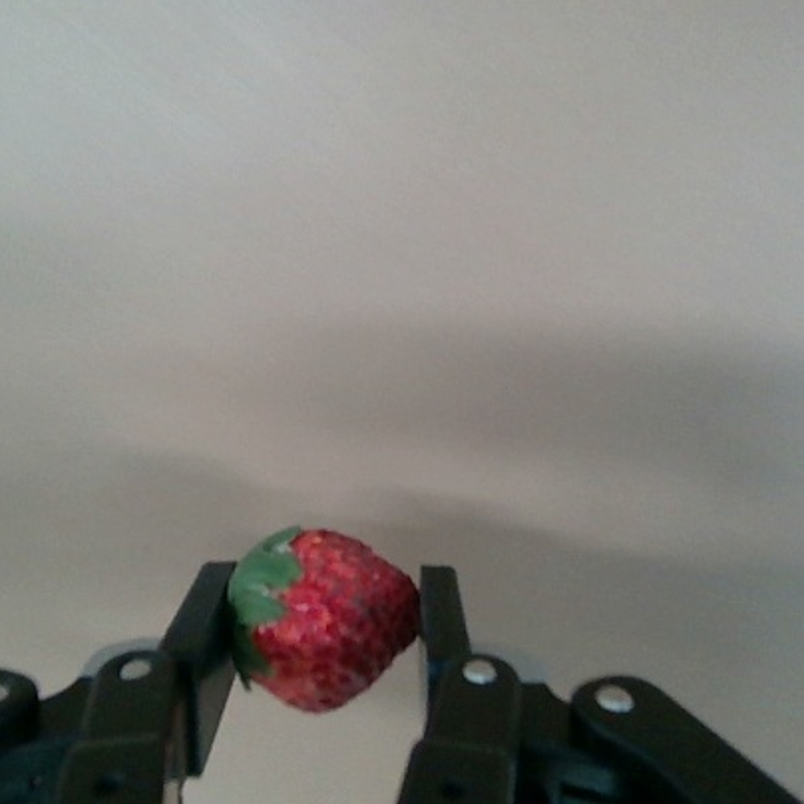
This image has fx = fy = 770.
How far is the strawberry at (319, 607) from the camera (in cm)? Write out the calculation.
True size ≈ 3.3 cm
Edge pixels: (247, 685), (372, 551)
Apparent size = sqrt((372 - 247)^2 + (685 - 551)^2) = 183 px
Distance from the camera = focal length * true size / apparent size = 770 * 3.3 / 183 = 13.9 cm
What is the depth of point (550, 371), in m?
0.206
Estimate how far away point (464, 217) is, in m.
0.202
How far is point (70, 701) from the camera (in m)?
0.117
